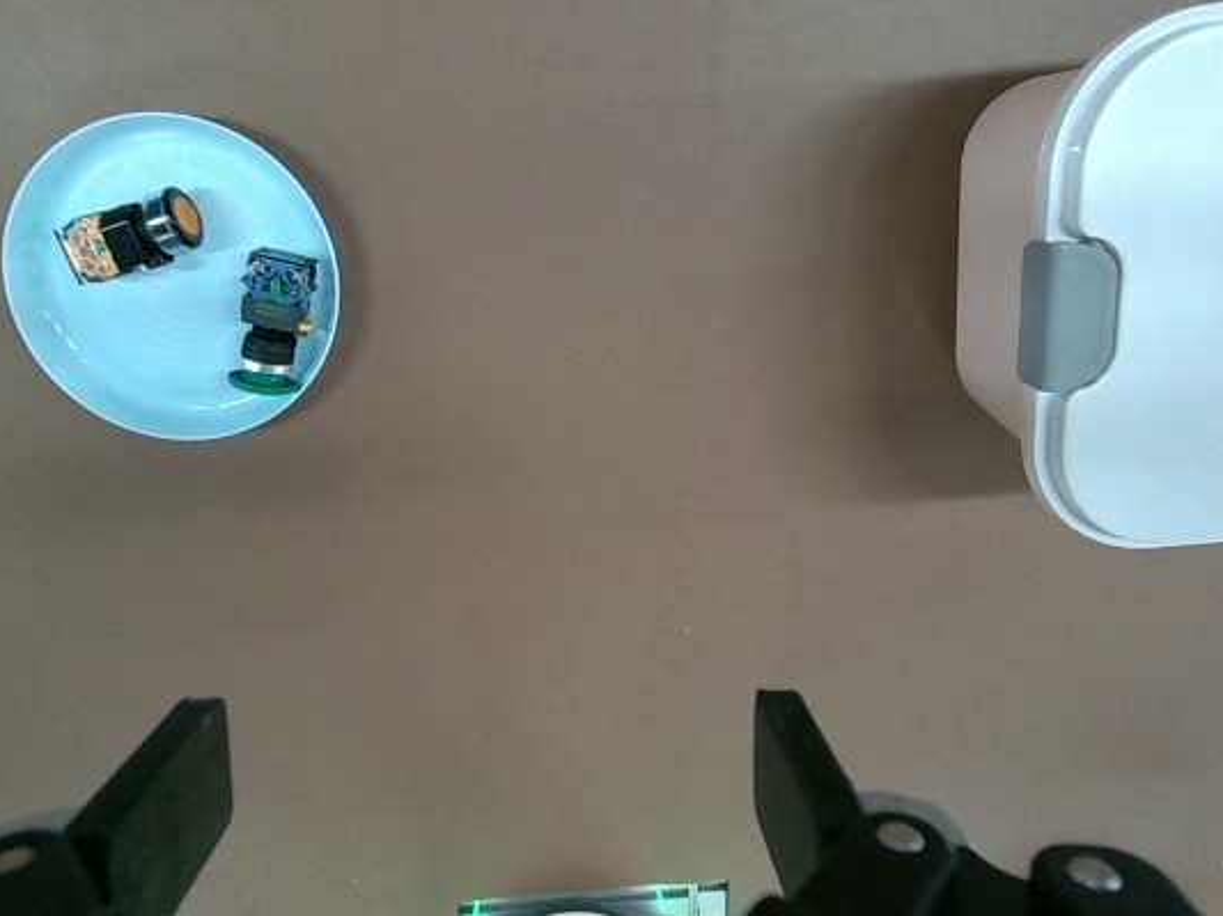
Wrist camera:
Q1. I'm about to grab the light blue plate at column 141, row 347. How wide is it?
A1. 18.4 cm.

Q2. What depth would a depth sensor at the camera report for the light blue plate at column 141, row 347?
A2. 52.0 cm.

